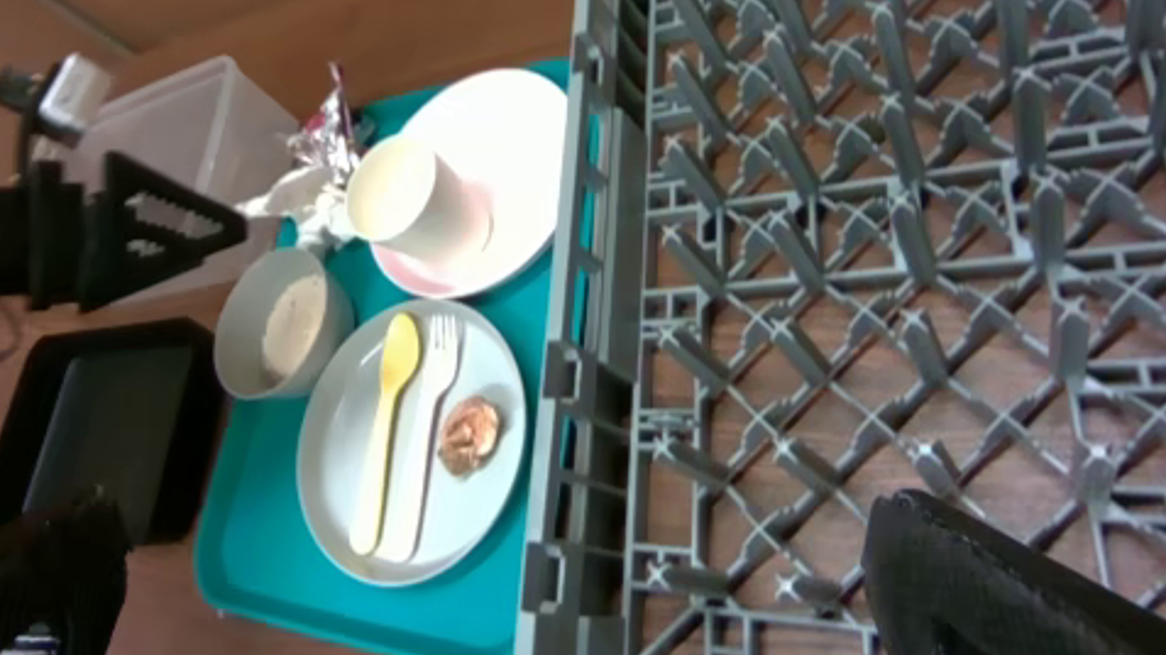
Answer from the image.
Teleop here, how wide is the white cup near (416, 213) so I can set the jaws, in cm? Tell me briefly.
Side to side, the width of the white cup near (416, 213) is about 6.4 centimeters.
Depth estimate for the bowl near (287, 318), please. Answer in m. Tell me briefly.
The bowl near (287, 318) appears at a camera distance of 0.643 meters.
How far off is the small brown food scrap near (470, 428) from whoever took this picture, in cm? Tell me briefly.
The camera is separated from the small brown food scrap near (470, 428) by 49.6 centimeters.
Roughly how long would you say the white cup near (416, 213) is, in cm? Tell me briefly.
Judging from the image, the white cup near (416, 213) is about 9.5 centimeters long.
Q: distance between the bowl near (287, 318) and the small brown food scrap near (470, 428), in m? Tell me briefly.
The bowl near (287, 318) and the small brown food scrap near (470, 428) are 0.219 meters apart.
